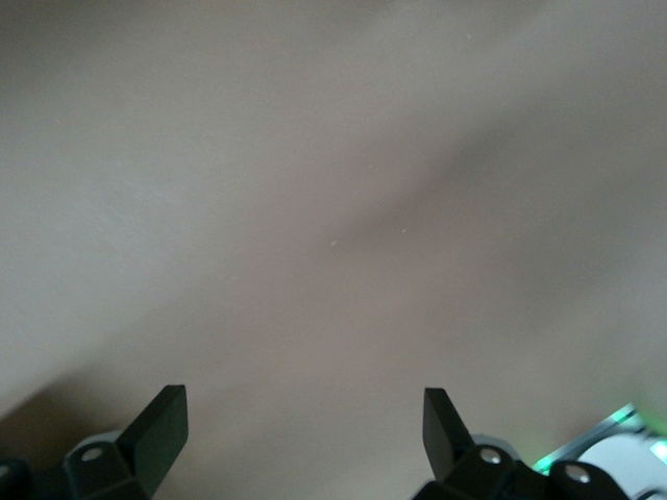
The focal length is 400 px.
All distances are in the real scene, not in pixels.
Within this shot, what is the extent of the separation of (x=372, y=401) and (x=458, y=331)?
0.152 m

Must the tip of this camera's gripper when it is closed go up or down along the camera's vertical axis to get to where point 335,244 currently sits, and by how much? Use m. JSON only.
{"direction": "up", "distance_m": 0.069}

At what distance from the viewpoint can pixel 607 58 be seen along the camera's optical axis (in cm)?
47.5

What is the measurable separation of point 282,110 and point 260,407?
1.255ft

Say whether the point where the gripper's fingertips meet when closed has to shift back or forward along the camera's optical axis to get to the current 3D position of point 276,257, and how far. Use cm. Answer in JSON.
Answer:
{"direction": "forward", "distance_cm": 33.1}

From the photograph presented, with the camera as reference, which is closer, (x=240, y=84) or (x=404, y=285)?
(x=240, y=84)

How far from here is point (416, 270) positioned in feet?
1.694

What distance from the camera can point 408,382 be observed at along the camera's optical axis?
55.5 cm

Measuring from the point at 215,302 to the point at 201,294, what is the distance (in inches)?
0.76

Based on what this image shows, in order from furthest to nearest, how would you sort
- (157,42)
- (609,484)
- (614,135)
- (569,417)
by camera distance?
(569,417), (614,135), (157,42), (609,484)

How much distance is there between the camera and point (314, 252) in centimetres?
49.8

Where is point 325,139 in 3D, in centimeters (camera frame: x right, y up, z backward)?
(-1.2, 13.0, -46.7)

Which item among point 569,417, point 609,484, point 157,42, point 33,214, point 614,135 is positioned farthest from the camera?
point 569,417

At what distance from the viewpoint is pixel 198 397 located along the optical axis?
20.87 inches

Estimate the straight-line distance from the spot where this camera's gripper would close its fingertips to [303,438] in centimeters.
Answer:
44.6

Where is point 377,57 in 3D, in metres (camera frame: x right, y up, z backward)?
(0.047, 0.218, -0.452)

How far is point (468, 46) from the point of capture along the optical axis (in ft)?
1.501

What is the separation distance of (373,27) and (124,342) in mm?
478

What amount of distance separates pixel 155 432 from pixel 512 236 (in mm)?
491

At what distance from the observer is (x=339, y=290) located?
0.513 meters

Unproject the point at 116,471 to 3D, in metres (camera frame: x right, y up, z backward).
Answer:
(-0.055, -0.055, -0.101)

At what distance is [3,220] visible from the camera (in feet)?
1.490

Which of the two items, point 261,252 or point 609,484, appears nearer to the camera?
point 609,484

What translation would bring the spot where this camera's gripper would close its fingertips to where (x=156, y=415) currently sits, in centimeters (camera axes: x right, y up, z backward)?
(-4.6, 0.8, 3.8)

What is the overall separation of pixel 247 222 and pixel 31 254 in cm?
25.3

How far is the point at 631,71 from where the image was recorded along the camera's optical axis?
481mm

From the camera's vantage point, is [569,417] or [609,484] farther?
[569,417]
